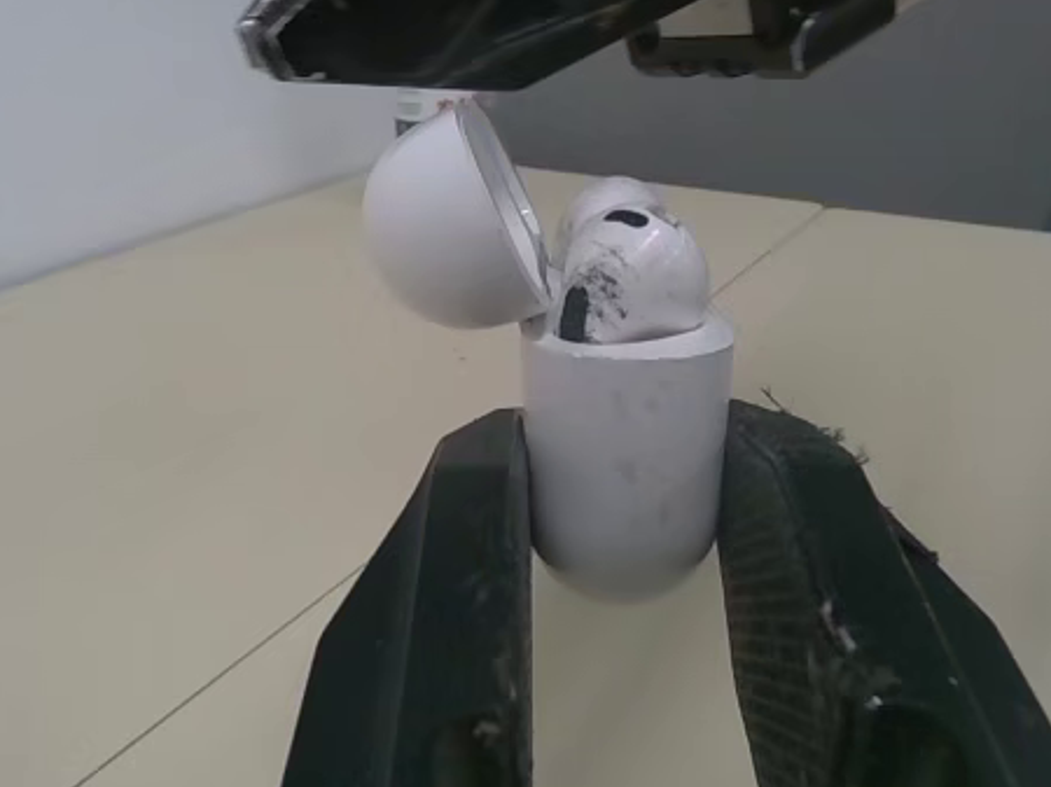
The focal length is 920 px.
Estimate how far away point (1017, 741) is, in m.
0.059
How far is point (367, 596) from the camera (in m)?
0.069
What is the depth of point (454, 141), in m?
0.083
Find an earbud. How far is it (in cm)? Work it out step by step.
Position in the image: (631, 267)
Opposite edges: (564, 275), (708, 275)
Span in pixels = 708 − 564 = 144 px
Actual span ≈ 1.3 cm
Distance from the camera = focal length × actual span ÷ span in pixels = 920 × 1.3 ÷ 144 = 8.3 cm
